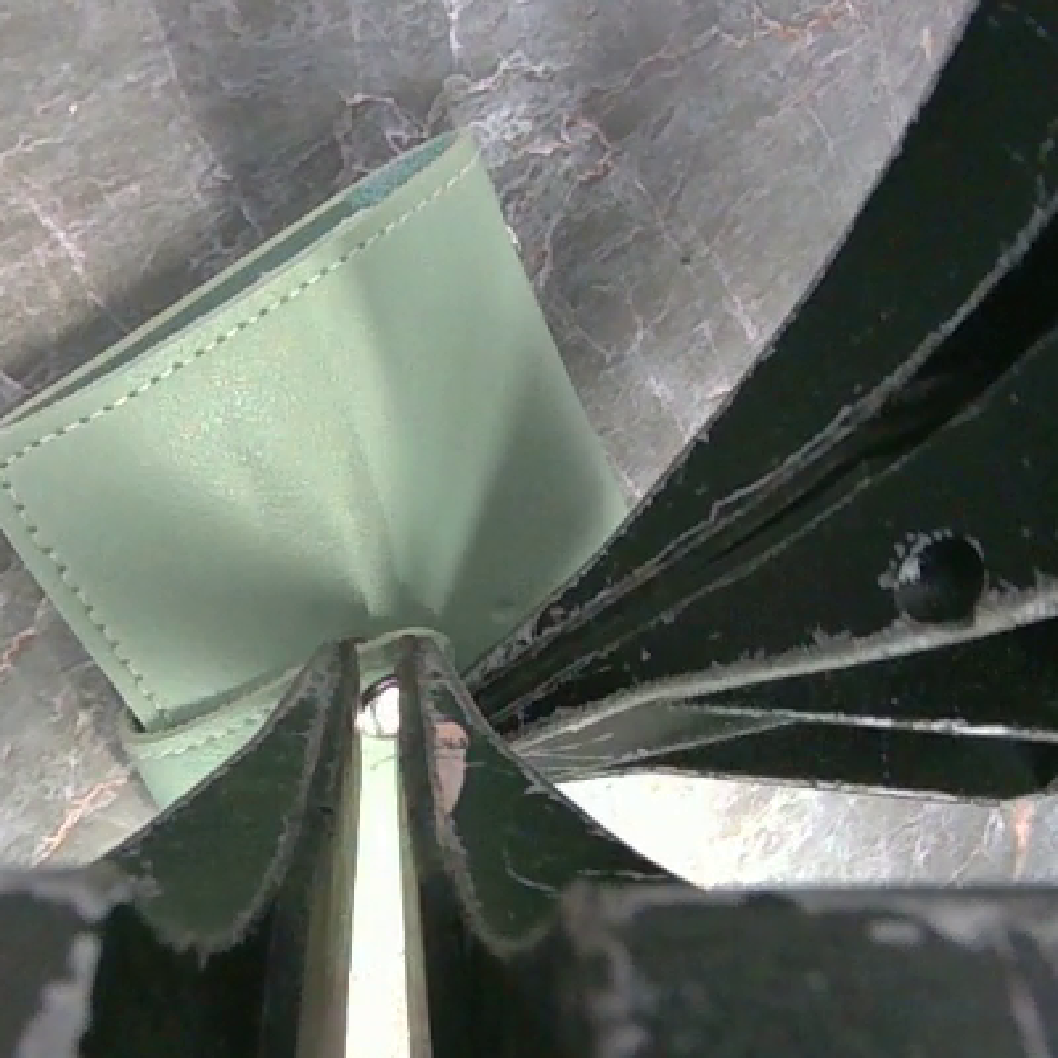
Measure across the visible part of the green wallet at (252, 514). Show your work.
Physical size ≈ 7.6 cm
Edges: (68, 621), (551, 342)
Size in the image = √((551 − 68)² + (621 − 342)²) = 558 px
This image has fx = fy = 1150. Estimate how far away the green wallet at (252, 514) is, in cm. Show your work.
Depth = focal length × physical size / size in the image = 1150 × 7.6 / 558 = 15.7 cm
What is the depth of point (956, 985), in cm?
3.2
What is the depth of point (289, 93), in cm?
14.6
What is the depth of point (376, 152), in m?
0.15
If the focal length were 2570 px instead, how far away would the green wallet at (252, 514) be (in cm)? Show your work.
Depth = focal length × physical size / size in the image = 2570 × 7.6 / 558 = 35.0 cm
